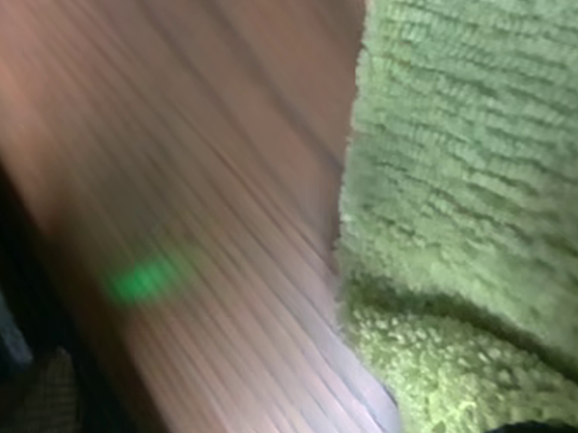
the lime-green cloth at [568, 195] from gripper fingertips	0.059 meters
